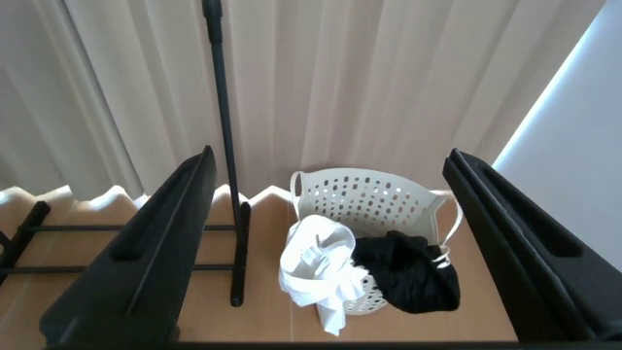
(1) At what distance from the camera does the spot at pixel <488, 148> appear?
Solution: Around 47.9 inches
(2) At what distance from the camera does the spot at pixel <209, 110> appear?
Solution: Around 40.8 inches
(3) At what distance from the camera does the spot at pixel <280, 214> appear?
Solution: Around 50.4 inches
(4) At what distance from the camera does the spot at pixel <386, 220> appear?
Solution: Around 43.7 inches
